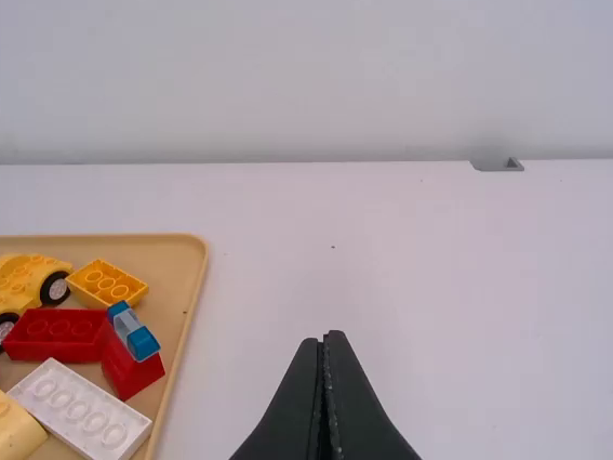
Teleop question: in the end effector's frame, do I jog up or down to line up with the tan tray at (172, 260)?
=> down
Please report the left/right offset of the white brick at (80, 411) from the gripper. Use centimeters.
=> left 14.7 cm
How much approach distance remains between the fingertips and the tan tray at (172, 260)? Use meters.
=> 0.259 m
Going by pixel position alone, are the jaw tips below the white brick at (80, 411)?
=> nope
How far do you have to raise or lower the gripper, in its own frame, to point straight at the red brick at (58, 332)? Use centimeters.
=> down 14.0 cm
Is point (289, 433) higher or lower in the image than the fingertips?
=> lower
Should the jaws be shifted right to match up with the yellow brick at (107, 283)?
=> nope
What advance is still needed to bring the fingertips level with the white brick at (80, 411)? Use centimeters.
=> 10.2 cm
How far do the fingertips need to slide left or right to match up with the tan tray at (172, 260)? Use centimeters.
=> left 13.9 cm
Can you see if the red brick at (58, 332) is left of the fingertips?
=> yep
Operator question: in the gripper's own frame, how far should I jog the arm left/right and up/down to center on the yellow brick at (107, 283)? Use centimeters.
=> left 17.3 cm / down 13.3 cm
